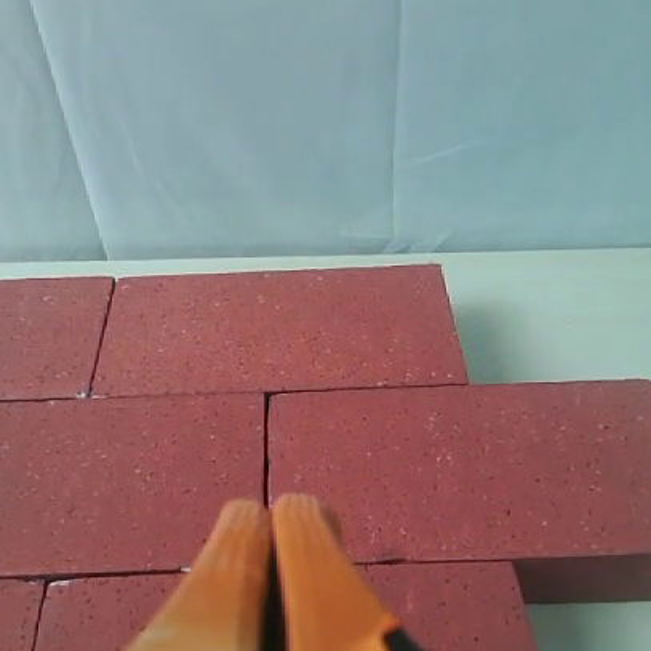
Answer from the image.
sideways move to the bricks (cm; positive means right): -12
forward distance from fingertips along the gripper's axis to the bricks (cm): 30
